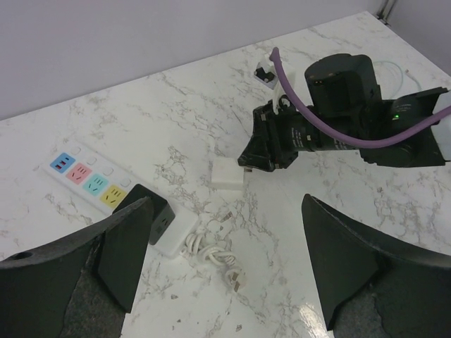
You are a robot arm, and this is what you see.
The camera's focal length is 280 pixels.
Along the gripper's pointing direction, would the white power strip lie beyond a 10 centimetres advance? (yes/no) Answer: Yes
Can you see if the white power strip is left of the fingertips? (yes/no) Answer: Yes
Do you know how far the fingertips are from the black cube socket? Answer in cm. Number only. Answer: 26.8
